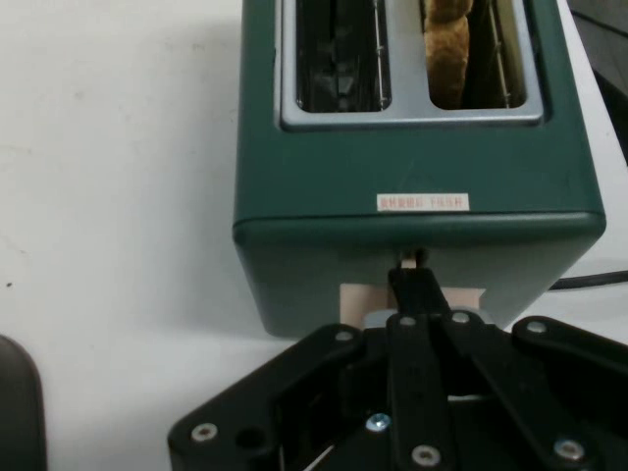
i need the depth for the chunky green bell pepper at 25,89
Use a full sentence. I don't see any chunky green bell pepper in this image.
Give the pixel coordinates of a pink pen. This image doesn't seem to have a pink pen in it.
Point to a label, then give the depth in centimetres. 422,201, 19.6 cm
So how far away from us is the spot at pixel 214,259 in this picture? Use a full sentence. The depth of the spot at pixel 214,259 is 35.7 cm.
